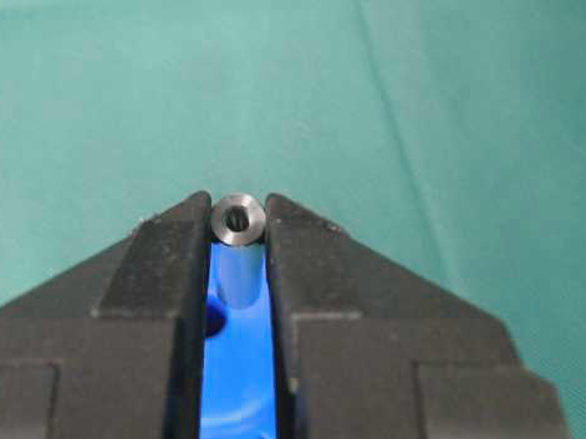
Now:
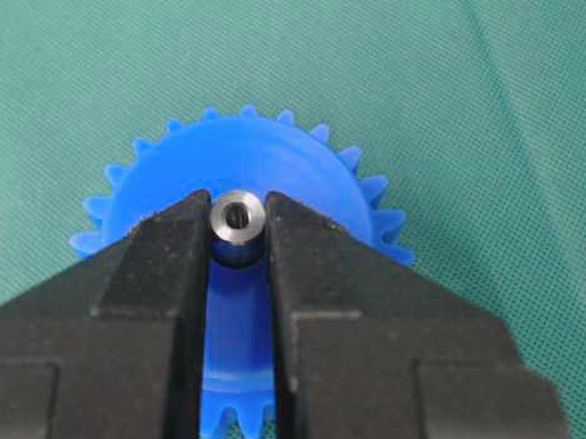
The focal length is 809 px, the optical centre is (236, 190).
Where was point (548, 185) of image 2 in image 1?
[452, 272]
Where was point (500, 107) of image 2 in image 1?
[417, 209]
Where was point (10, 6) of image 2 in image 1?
[28, 124]
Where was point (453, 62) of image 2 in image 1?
[380, 173]
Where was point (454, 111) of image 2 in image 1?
[380, 212]
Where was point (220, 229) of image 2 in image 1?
moved
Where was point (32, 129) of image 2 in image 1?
[45, 225]
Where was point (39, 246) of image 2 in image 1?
hidden
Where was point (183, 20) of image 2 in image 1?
[166, 137]
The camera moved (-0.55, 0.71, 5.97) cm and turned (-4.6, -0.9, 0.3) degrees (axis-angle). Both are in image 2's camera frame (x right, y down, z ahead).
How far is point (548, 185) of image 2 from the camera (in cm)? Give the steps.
Match in image 1: (452, 272)
Lens distortion: small
Corrected for the turn = (452, 272) rotated by (4.6, 0.9, -0.3) degrees = (465, 206)
Parallax in x = 465 - 548 = -83 px
Pixels from centre = 465 - 236 = 229 px
Depth = (focal length × move right - pixels from centre × move ahead) / parallax = (809 × (-0.55) - 229 × 5.97) / (-83) = (-444.95 - 1367.13) / (-83) = -1812.08 / (-83) = 21.8 cm
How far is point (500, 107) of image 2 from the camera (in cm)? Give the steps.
Match in image 1: (417, 209)
Lens distortion: small
Corrected for the turn = (417, 209) rotated by (4.6, 0.9, -0.3) degrees = (431, 143)
Parallax in x = 431 - 500 = -69 px
Pixels from centre = 431 - 236 = 195 px
Depth = (focal length × move right - pixels from centre × move ahead) / parallax = (809 × (-0.55) - 195 × 5.97) / (-69) = (-444.95 - 1164.15) / (-69) = -1609.1 / (-69) = 23.3 cm
